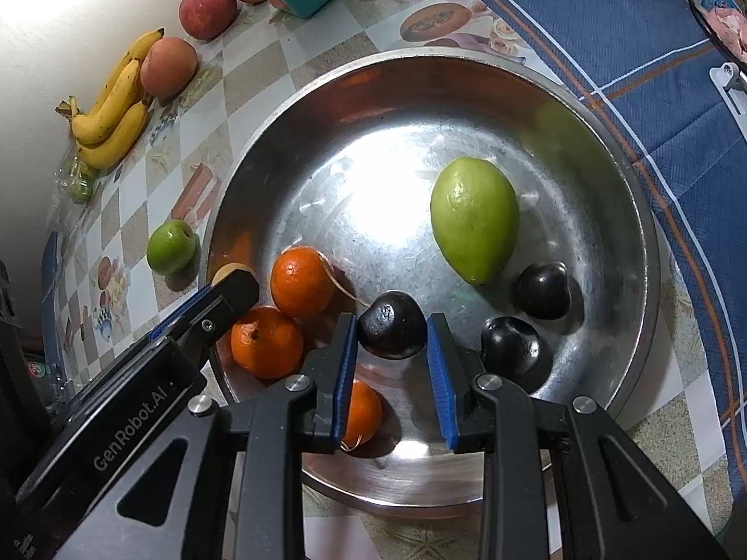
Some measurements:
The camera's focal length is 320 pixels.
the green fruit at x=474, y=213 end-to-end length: 5.2 cm
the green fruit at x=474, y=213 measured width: 3.6 cm
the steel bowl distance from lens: 18.5 cm
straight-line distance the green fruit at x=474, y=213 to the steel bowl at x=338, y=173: 9.5 cm
